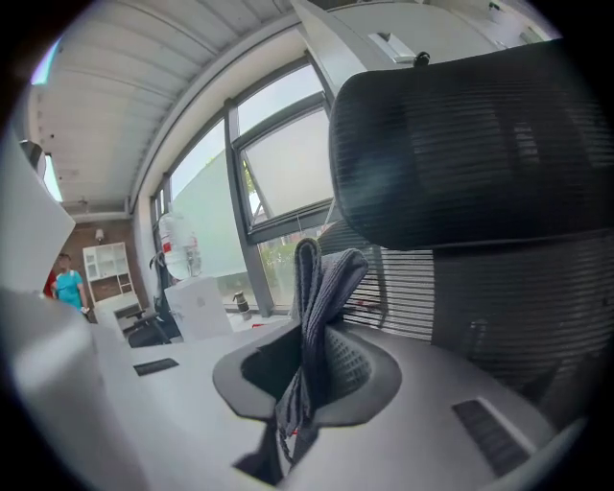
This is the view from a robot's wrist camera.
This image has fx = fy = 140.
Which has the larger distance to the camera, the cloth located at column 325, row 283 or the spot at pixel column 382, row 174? The cloth located at column 325, row 283.
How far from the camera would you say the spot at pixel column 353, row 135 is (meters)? About 0.070 metres.
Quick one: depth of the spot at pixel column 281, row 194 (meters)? About 1.110 metres.
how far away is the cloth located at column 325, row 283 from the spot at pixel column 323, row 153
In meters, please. About 1.110 metres.
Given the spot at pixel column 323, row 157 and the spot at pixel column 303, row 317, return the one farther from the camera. The spot at pixel column 323, row 157.
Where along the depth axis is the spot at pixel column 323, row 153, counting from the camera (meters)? About 0.948 metres.
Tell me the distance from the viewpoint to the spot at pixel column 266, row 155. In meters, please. About 1.080 metres.
